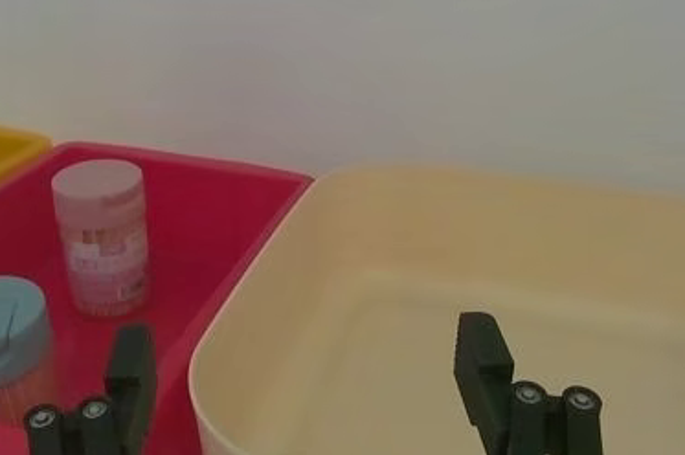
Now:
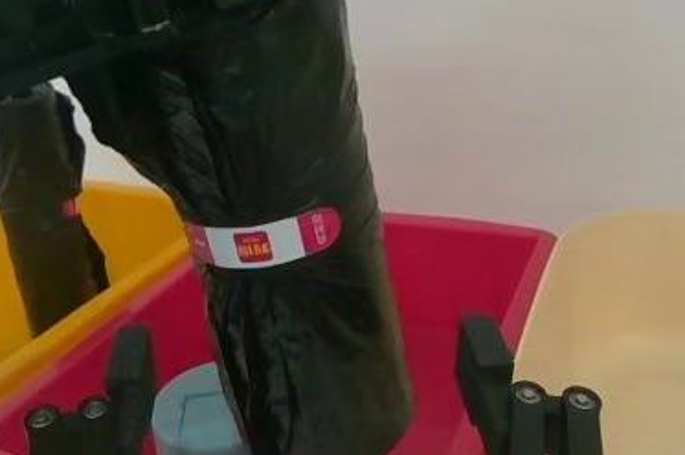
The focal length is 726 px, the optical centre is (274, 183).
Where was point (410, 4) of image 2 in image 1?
out of view
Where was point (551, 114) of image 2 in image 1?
[337, 74]
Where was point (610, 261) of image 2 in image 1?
[364, 205]
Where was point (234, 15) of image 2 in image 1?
moved
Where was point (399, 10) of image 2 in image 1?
out of view
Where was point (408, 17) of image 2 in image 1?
out of view
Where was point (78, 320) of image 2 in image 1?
out of view
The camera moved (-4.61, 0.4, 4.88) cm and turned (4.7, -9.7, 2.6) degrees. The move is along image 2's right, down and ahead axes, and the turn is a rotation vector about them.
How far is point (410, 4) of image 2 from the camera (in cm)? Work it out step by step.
Same point in image 1: out of view, so can't triangulate
Depth by eye ≈ 46.2 cm
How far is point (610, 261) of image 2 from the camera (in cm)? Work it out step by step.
Same point in image 1: (364, 205)
Lens distortion: small
With the camera's turn undone = (364, 205) rotated by (-4.7, 9.7, -2.6) degrees = (496, 260)
Shift in x = 496 - 610 = -114 px
Pixels from centre = 496 - 274 = 222 px
Depth = (focal length × move right - pixels from centre × move ahead) / shift = (726 × (-4.61) - 222 × 4.88) / (-114) = (-3346.86 - 1083.36) / (-114) = -4430.22 / (-114) = 38.9 cm
